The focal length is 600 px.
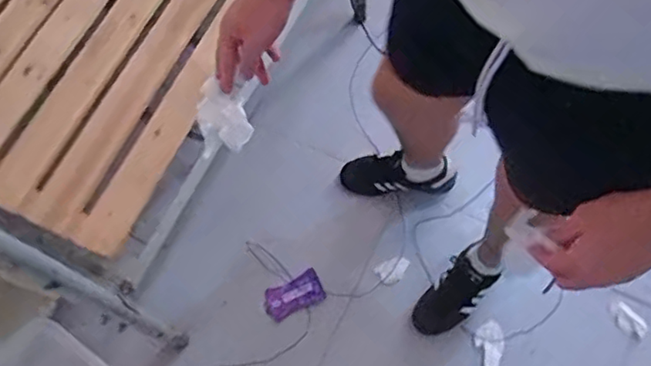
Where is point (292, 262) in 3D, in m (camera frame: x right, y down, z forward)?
(-0.079, 0.192, 1.445)

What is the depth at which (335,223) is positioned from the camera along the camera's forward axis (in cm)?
147.9

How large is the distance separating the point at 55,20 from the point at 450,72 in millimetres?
862

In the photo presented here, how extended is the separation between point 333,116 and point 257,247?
1.325 ft

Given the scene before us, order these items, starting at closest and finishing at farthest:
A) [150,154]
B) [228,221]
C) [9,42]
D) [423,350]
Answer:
1. [150,154]
2. [9,42]
3. [423,350]
4. [228,221]

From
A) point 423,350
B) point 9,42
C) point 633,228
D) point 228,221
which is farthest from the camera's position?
point 228,221

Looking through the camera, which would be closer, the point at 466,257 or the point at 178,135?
the point at 178,135

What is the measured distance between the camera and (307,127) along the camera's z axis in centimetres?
159.9

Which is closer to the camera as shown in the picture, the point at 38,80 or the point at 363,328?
the point at 38,80

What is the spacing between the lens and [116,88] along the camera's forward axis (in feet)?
3.839

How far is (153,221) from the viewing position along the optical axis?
108.3cm

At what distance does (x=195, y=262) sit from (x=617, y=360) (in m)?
1.005

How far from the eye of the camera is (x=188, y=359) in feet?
4.469

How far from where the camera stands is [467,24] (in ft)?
2.678

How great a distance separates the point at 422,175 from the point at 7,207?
2.836 feet

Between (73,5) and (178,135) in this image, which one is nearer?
(178,135)

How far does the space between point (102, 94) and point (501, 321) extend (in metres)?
0.981

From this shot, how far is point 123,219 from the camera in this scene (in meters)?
1.070

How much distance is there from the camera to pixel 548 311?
1.337m

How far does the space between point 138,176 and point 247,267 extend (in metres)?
0.503

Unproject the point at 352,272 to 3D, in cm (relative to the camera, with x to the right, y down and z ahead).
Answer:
(6.3, 21.4, 143.2)

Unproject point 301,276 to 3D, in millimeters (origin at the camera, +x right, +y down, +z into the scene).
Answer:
(-56, 223, 1441)

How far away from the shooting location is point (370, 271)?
1.433 meters
